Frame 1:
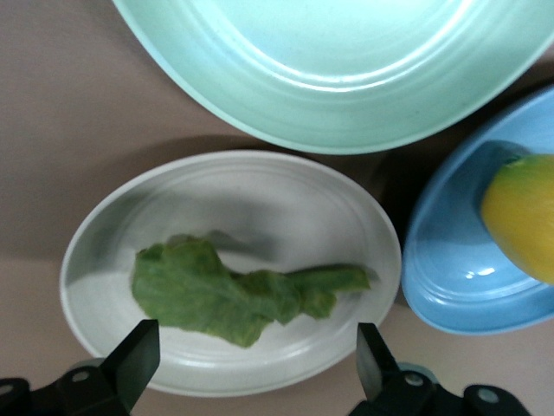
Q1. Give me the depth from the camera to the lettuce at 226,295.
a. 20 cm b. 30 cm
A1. a

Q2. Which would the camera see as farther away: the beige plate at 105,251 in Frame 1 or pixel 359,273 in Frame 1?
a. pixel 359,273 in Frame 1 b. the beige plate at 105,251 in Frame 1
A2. a

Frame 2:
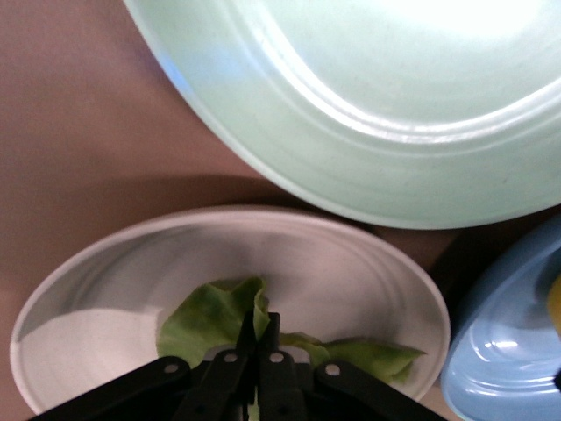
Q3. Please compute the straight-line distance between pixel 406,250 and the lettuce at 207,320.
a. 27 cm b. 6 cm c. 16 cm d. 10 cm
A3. d

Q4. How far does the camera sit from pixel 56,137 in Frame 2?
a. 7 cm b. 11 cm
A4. b

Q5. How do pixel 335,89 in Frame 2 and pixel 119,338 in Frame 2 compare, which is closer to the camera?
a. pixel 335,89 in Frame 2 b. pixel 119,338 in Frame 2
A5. a

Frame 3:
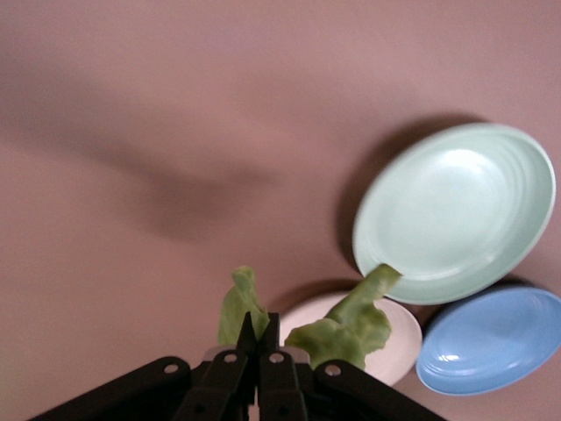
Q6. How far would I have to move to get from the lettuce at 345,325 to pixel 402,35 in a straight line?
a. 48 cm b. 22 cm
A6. b

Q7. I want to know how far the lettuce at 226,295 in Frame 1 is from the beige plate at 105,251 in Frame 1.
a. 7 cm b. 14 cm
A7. a

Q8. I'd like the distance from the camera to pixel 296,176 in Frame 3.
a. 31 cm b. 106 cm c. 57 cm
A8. a

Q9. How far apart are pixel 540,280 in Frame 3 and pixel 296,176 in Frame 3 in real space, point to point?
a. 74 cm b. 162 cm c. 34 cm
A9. c

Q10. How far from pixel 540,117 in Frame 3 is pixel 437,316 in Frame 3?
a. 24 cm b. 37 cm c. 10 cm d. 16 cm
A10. a

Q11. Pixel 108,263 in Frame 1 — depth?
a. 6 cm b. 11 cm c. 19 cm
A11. c

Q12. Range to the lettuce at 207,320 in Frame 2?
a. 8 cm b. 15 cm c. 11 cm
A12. b

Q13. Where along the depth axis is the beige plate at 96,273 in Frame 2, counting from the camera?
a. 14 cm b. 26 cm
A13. a

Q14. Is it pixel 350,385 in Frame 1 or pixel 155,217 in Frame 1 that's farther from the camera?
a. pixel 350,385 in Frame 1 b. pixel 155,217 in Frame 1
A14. a

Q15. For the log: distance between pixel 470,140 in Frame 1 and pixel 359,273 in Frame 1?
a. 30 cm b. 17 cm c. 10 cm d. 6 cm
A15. c

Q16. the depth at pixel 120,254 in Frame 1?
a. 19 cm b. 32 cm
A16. a

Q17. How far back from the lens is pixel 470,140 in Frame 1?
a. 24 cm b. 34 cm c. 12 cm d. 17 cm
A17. d

